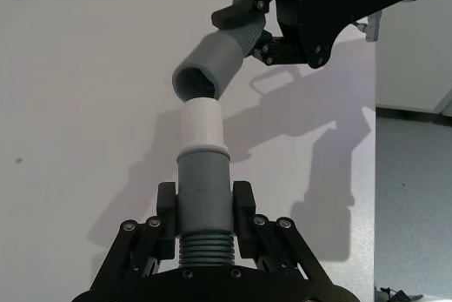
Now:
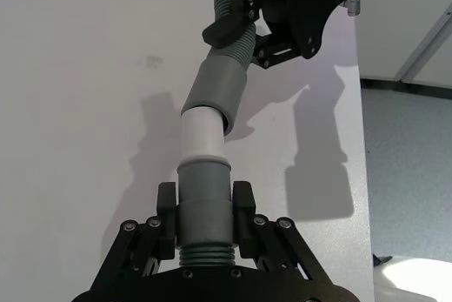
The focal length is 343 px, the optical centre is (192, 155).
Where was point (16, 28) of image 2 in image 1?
[63, 47]
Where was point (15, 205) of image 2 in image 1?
[47, 202]
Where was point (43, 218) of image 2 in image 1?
[70, 215]
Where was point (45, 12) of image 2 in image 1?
[90, 35]
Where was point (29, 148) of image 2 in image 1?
[65, 153]
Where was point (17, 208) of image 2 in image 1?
[49, 205]
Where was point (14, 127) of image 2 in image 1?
[53, 134]
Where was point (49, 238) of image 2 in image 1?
[74, 234]
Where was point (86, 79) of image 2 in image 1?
[120, 95]
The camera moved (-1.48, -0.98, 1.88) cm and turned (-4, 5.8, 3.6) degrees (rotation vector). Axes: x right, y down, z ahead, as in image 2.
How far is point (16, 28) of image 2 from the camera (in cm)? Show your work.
In image 1: (63, 47)
Lens distortion: small
With the camera's turn undone = (63, 47) rotated by (4, -5.8, -3.6) degrees = (10, 24)
Shift in x = 10 − 16 = -6 px, too small to triangulate
Depth ≈ 34.9 cm
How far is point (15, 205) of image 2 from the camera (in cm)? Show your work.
In image 1: (47, 202)
Lens distortion: small
With the camera's turn undone = (47, 202) rotated by (4, -5.8, -3.6) degrees = (8, 190)
Shift in y = 190 − 205 = -15 px
Pixels from centre = 190 − 155 = 35 px
Depth = (focal length × move down − pixels from centre × move ahead) / shift = (343 × (-0.98) − 35 × 1.88) / (-15) = (-336.14 − 65.8) / (-15) = -401.94 / (-15) = 26.8 cm
